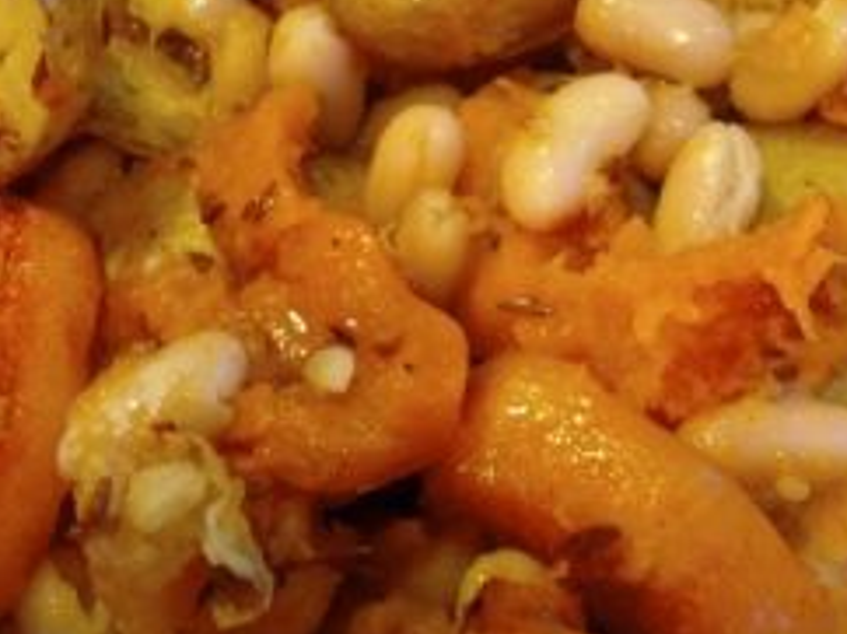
the orange butternut squash chunk located at (320, 309) z distance from camera (cm) = 29.2
direct distance the orange butternut squash chunk located at (320, 309)–the cannellini bean located at (782, 439) (cm) = 4.3
range to the cannellini bean located at (782, 439) (cm) = 28.7
line length the spot at pixel (565, 267) to the spot at pixel (600, 218) (cm) = 0.7
